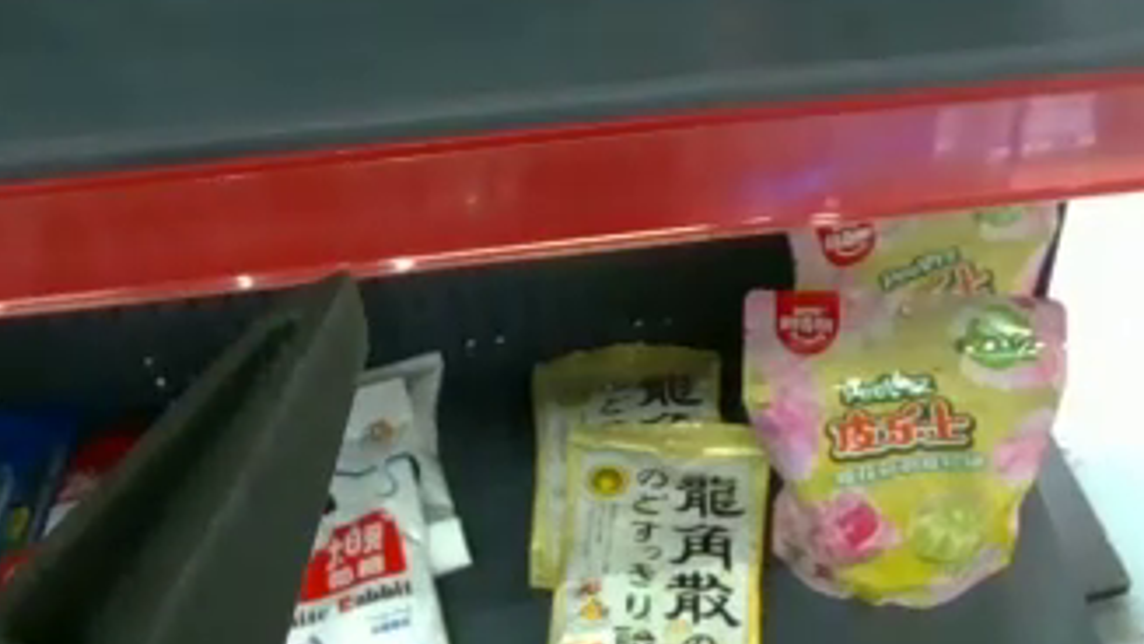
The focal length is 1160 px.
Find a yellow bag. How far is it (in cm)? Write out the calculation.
Location: (655, 603)
Opposite edges: (565, 557), (761, 564)
Size in pixels = sqrt((761 - 565)**2 + (564 - 557)**2) = 196 px
Physical size ~ 12.0 cm
Depth = focal length * physical size / size in pixels = 1160 * 12.0 / 196 = 71.0 cm
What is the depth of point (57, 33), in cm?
39.1
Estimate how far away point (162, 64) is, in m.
0.370
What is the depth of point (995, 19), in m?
0.372
